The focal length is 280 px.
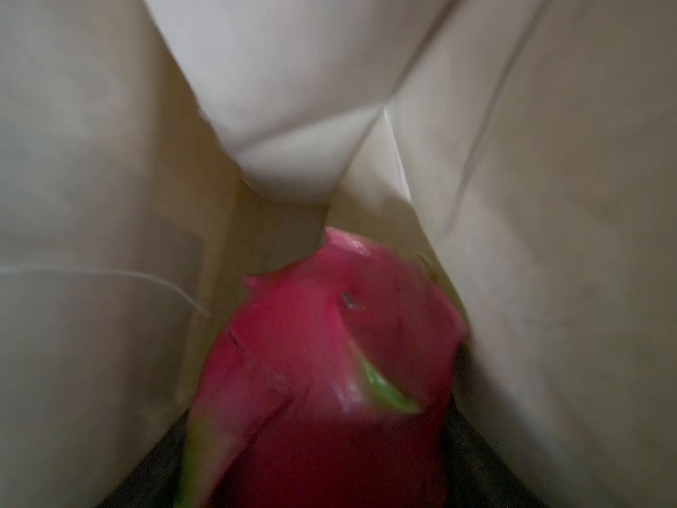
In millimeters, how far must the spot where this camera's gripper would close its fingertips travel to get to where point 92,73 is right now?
103

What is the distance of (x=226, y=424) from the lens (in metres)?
0.062

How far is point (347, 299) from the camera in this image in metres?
0.074

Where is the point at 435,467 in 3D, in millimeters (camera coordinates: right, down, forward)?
(22, 47, 68)

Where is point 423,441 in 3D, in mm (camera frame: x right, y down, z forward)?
(20, 42, 70)

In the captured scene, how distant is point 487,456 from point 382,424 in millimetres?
23

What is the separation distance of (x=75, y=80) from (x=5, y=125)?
0.047 ft

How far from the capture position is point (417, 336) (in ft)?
0.251

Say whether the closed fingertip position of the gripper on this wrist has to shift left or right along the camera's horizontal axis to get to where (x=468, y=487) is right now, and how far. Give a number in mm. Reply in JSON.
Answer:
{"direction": "right", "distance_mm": 34}

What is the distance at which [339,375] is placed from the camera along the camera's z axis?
6.4 cm

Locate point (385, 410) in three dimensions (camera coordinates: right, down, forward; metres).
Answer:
(0.010, 0.032, 0.063)

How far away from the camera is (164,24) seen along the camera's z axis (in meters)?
0.056

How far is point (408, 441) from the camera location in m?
0.066

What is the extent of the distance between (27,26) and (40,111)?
13 mm

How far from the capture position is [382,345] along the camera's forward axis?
0.228ft

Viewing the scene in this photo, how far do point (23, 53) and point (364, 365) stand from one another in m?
0.086

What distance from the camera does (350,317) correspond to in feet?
0.231

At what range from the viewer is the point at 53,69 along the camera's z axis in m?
0.050
